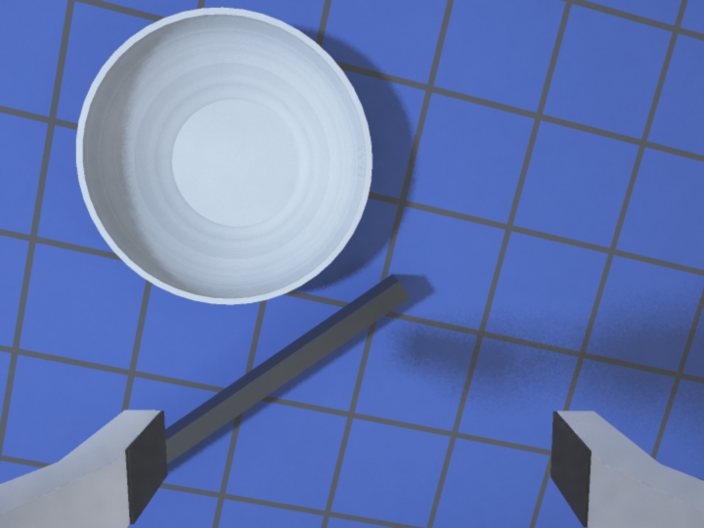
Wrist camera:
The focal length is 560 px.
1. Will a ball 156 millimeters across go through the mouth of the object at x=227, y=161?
no
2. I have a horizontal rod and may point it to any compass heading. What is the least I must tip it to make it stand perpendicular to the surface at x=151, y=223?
roughly 53°
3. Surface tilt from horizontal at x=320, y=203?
roughly 34°
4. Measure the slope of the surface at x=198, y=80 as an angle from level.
roughly 32°
